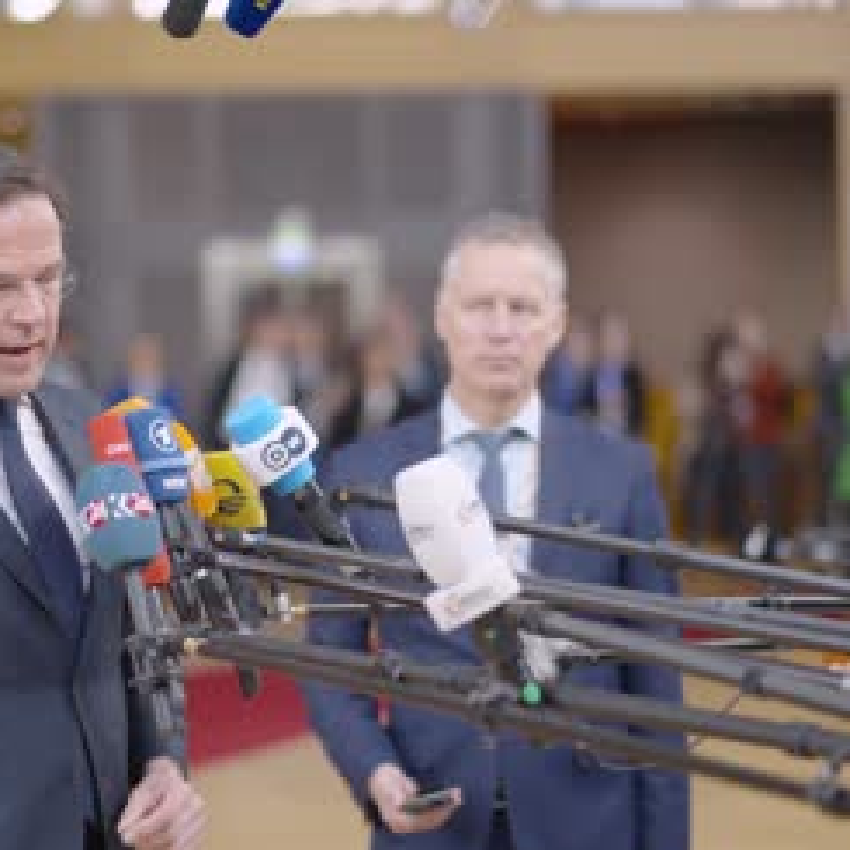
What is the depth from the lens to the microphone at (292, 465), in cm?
267.8
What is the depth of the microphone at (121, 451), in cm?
259.5
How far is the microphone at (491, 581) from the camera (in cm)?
202.9
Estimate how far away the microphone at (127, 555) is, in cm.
241.4
